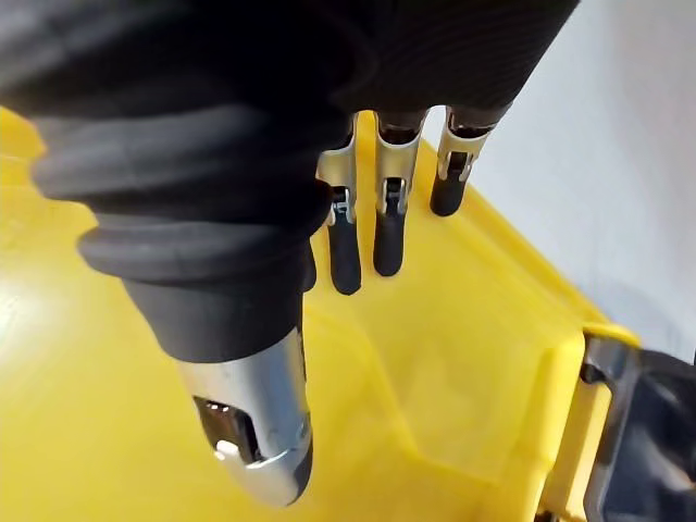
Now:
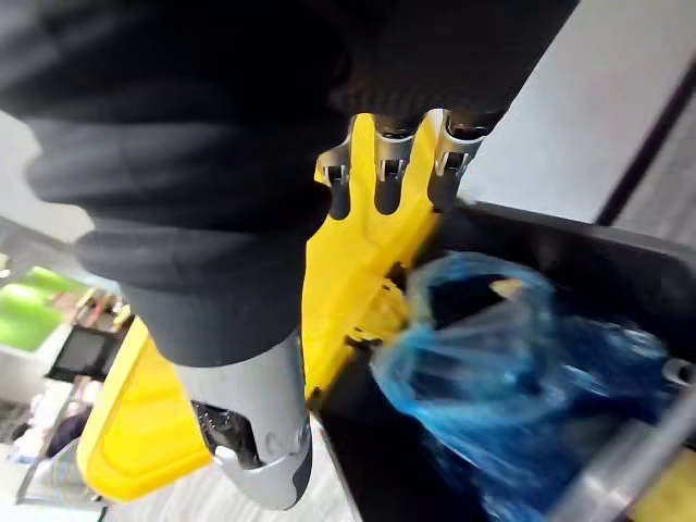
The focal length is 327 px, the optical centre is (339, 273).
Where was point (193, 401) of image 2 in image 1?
on the gripper
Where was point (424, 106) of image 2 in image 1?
on the gripper
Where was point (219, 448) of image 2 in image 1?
on the gripper
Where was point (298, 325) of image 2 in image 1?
on the gripper
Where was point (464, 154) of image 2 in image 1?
on the gripper
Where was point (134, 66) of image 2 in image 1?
on the gripper
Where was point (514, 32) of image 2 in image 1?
on the gripper
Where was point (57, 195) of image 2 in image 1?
on the gripper
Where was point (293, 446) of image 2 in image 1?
on the gripper
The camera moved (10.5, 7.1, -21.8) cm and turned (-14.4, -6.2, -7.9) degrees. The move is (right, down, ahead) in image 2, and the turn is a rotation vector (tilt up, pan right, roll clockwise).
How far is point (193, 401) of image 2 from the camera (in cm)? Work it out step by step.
In image 1: it moves with the camera, so can't triangulate
Depth ≈ 6.1 cm
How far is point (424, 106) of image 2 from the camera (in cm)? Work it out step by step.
In image 1: it moves with the camera, so can't triangulate
Depth ≈ 7.9 cm
